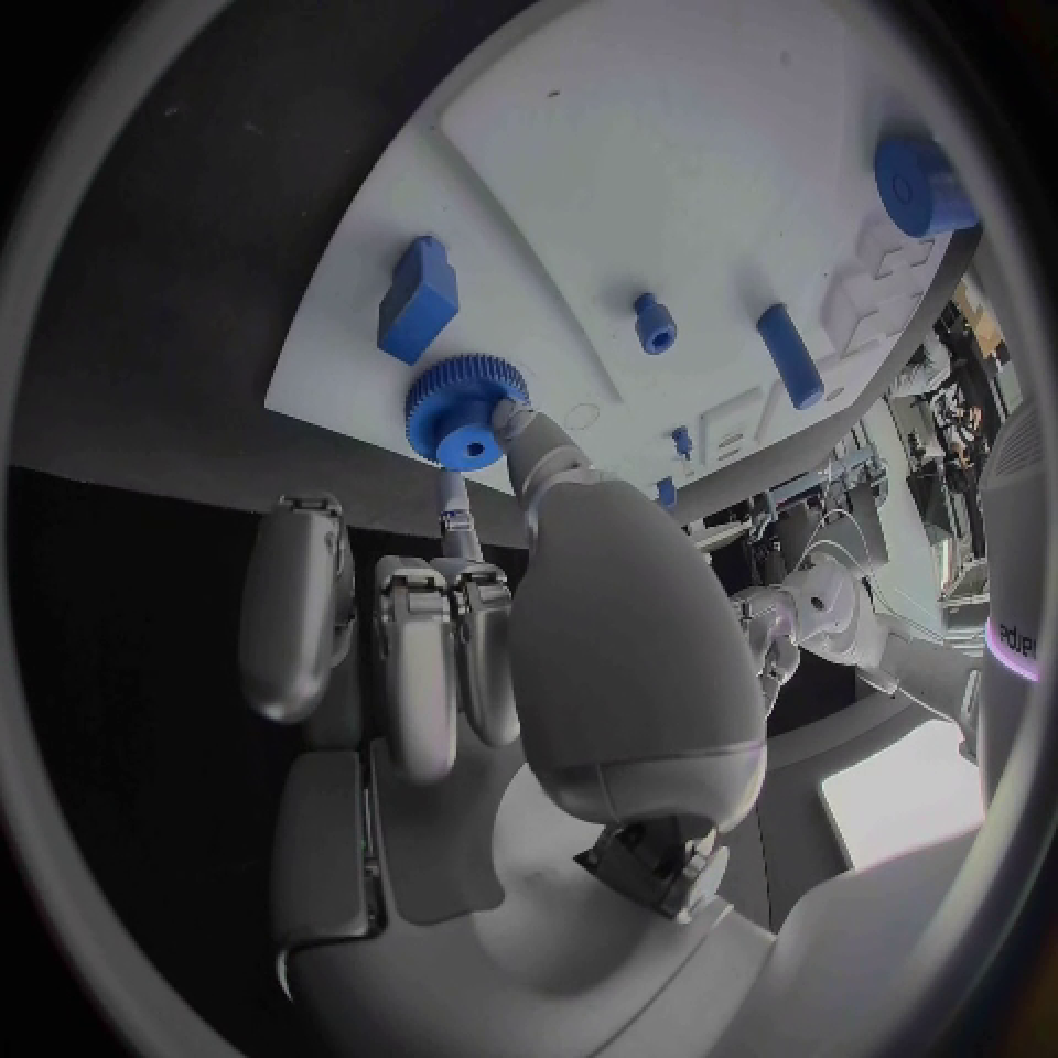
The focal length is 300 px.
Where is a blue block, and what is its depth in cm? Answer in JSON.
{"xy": [419, 298], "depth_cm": 6.0}
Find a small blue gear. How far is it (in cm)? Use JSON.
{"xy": [450, 408], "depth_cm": 12.2}
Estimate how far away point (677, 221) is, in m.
0.060
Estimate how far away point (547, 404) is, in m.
0.153
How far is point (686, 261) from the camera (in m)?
0.072
